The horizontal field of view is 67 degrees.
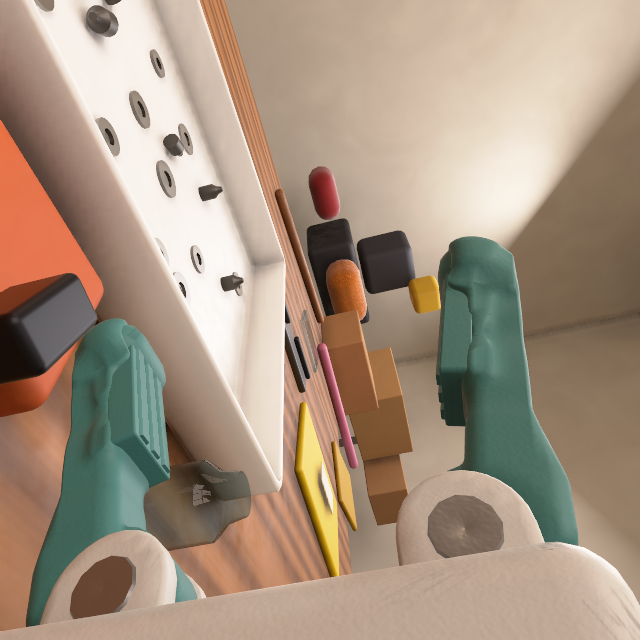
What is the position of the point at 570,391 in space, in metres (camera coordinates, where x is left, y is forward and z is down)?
(-1.471, 2.836, 0.420)

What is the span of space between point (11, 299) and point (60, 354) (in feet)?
0.064

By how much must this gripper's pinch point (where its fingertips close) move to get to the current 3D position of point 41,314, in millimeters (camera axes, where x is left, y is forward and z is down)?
(65, 1, 0)

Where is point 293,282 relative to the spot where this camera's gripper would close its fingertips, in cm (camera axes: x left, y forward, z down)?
(5.5, 99.7, -8.5)

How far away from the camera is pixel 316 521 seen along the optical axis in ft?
2.428

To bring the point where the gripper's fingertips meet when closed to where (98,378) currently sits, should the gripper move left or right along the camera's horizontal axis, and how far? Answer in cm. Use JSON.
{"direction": "left", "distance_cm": 4.2}

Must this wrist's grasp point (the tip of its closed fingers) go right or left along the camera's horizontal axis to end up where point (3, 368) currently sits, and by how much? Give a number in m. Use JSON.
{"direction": "left", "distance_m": 0.071}

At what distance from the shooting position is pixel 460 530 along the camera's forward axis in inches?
2.42

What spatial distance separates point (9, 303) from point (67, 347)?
18mm

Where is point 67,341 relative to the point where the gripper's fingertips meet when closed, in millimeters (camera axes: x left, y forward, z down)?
(62, 10, 8)

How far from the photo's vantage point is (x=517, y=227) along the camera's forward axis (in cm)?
275.8

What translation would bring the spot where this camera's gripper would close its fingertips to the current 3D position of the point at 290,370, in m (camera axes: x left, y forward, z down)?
(0.045, 0.727, 0.091)

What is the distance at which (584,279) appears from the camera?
118.23 inches

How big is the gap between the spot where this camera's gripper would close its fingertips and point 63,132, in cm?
16.6

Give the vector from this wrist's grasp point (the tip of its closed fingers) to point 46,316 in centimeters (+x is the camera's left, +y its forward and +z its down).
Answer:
(6.4, 0.3, 0.1)

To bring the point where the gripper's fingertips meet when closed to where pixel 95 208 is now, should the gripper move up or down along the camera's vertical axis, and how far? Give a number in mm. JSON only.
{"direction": "up", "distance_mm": 54}

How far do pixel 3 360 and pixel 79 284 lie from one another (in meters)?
0.033

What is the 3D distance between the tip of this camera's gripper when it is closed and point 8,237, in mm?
117

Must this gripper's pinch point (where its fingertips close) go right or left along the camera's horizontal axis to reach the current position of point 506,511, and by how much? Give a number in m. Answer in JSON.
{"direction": "right", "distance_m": 0.031}

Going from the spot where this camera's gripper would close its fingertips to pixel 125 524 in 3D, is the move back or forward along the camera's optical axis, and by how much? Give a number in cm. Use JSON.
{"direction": "back", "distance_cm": 4.2}
